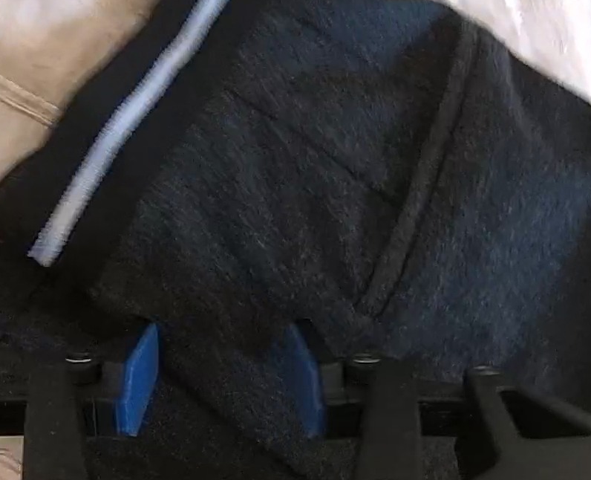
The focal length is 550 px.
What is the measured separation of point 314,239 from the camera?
0.166 metres

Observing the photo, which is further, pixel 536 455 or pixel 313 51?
pixel 313 51

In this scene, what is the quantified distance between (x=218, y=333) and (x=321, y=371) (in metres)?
0.056

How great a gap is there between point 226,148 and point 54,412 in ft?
0.327

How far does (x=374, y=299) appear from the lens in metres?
0.166

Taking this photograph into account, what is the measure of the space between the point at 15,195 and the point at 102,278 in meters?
0.035

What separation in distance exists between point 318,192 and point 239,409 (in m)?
0.069

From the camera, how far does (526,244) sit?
0.175 metres

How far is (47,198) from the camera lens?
14.5 centimetres

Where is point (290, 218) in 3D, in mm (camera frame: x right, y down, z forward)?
(-1, -7, 165)

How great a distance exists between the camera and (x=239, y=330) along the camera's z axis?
0.156 meters

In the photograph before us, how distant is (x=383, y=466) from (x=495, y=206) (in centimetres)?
12.1

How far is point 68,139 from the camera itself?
14.9 cm

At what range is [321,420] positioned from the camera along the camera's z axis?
9.9 centimetres

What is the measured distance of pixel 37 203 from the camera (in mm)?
145

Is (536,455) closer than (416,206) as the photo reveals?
Yes

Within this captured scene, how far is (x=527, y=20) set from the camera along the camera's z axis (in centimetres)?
21.7

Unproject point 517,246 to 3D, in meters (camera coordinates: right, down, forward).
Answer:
(0.075, 0.003, 0.174)

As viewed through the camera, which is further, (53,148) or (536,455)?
(53,148)

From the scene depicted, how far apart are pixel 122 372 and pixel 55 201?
7.2cm

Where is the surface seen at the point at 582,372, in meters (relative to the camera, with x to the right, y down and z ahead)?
(0.106, 0.049, 0.179)
